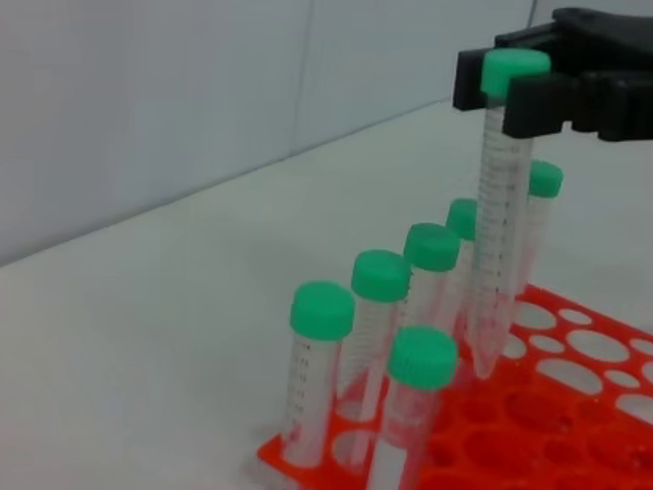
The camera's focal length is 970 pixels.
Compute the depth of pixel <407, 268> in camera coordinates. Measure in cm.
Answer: 33.9 centimeters
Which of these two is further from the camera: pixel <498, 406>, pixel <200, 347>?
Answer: pixel <200, 347>
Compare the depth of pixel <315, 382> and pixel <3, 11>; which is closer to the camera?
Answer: pixel <315, 382>
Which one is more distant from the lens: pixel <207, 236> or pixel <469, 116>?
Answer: pixel <469, 116>
